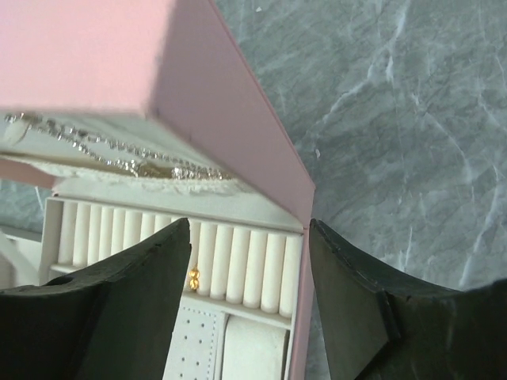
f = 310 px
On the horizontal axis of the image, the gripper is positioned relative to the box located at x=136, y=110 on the right.
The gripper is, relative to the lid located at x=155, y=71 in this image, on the right.
